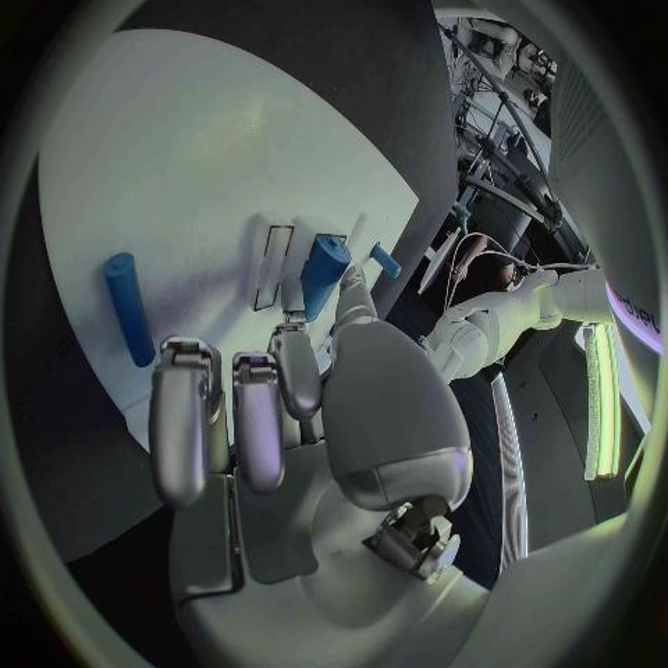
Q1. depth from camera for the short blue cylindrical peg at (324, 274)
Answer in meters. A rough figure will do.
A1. From the lens, the short blue cylindrical peg at (324, 274) is about 0.13 m away.

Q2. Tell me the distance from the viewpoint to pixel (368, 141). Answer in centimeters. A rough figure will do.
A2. Relative to the camera, pixel (368, 141) sits at a depth of 12 cm.

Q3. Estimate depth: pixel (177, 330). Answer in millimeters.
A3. The camera sees pixel (177, 330) at a depth of 95 mm.

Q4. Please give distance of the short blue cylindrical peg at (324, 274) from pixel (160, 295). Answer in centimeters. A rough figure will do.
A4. The vector from the short blue cylindrical peg at (324, 274) to pixel (160, 295) has a length of 11 cm.

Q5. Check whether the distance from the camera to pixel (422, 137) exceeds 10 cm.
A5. yep

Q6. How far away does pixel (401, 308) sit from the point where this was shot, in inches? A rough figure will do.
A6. The range from the camera to pixel (401, 308) is 82 in.

